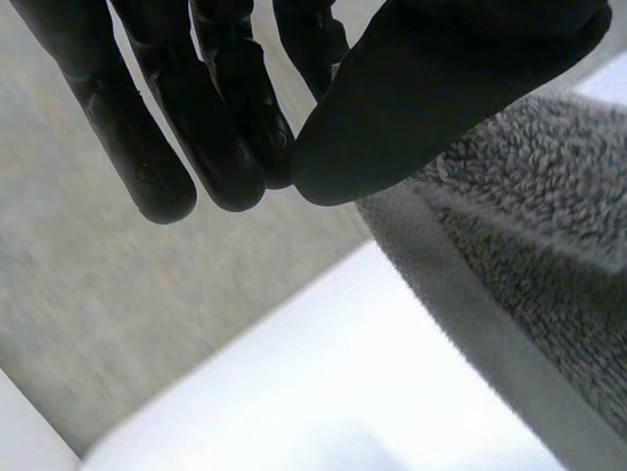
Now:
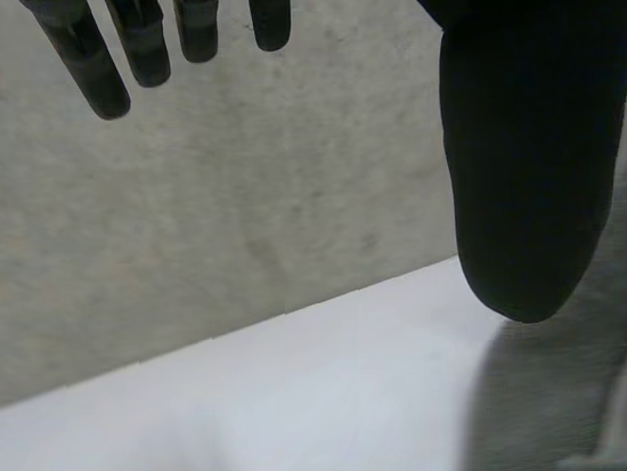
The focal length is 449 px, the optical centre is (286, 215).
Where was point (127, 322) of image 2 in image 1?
[268, 271]
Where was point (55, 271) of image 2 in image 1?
[201, 249]
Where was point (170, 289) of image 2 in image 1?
[292, 233]
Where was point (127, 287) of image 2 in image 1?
[258, 243]
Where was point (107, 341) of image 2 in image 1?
[259, 290]
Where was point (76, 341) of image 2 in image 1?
[236, 297]
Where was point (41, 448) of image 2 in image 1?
[249, 374]
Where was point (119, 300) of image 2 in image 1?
[256, 255]
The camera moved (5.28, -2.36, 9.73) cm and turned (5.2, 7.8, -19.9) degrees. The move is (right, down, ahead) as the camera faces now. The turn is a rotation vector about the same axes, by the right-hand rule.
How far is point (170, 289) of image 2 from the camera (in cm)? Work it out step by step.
Match in image 1: (292, 233)
Lens distortion: small
Without the rotation = (292, 233) rotated by (-5.2, -7.8, 19.9) degrees = (218, 264)
Disparity in x = 218 - 170 = 48 px
Pixels from centre = 218 - 286 = -68 px
Depth = (focal length × move right - pixels from centre × move ahead) / disparity = (449 × 5.28 - (-68) × 9.73) / 48 = (2370.72 - (-661.64)) / 48 = 3032.36 / 48 = 63.2 cm
